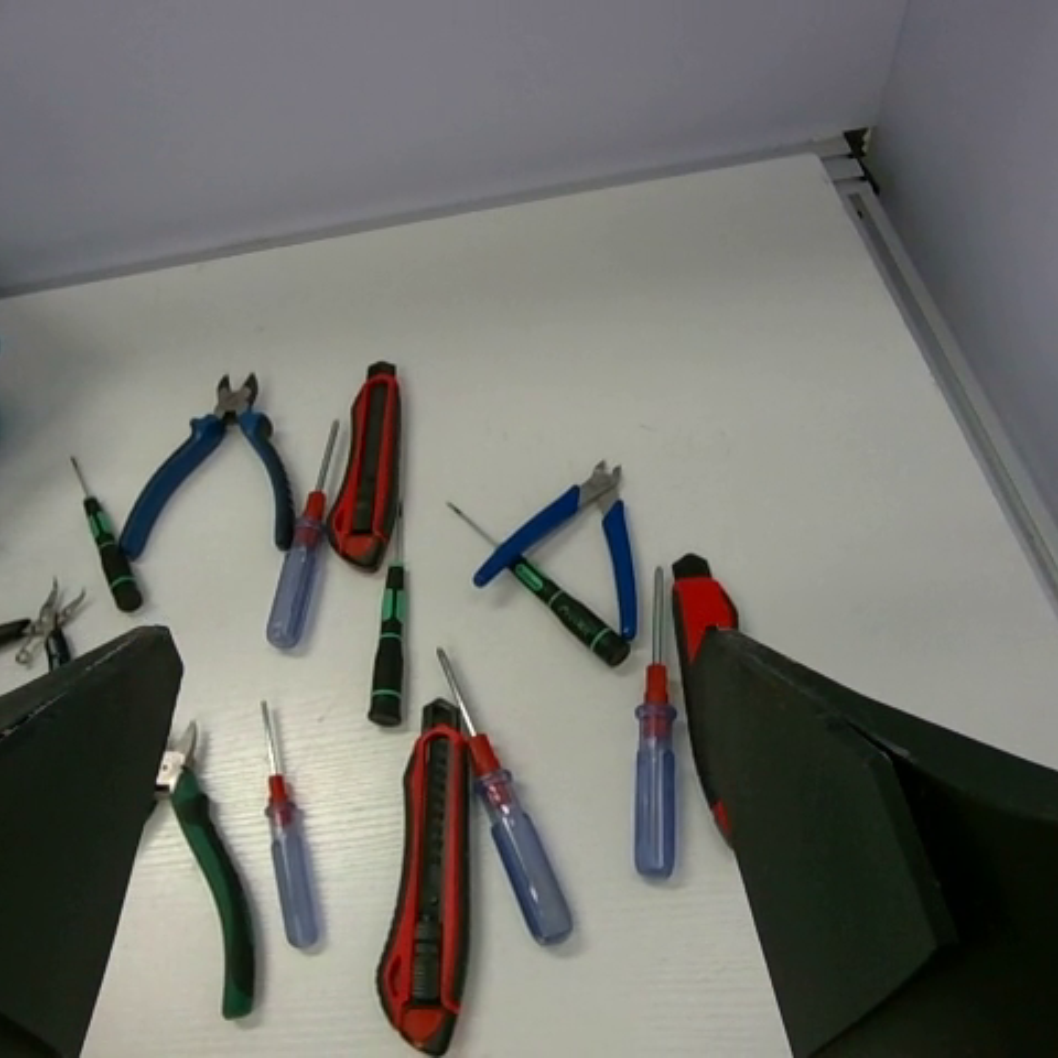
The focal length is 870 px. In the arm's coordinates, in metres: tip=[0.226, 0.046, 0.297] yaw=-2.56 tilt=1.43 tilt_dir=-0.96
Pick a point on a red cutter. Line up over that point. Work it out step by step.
Red cutter: pixel (428, 893)
Where the gripper would land: (539, 912)
Gap right in the picture ≈ -0.049 m
Gap up in the picture ≈ 0.009 m
Picture right, in the arm's axes = (cos(yaw), sin(yaw)) = (cos(-2.56), sin(-2.56)) = (-0.836, -0.549)
Picture up, in the arm's axes = (-sin(yaw), cos(yaw)) = (0.549, -0.836)
Move = gap right × picture right + gap up × picture up = -0.049 × (-0.836, -0.549) + 0.009 × (0.549, -0.836) = (0.046, 0.019) m
New position = tip + move = (0.226, 0.046) + (0.046, 0.019) = (0.272, 0.065) m
Length of the move = √(0.046² + 0.019²) = 0.050 m
Lined up already (within 0.02 m)? 0.050 ≥ 0.02, so no
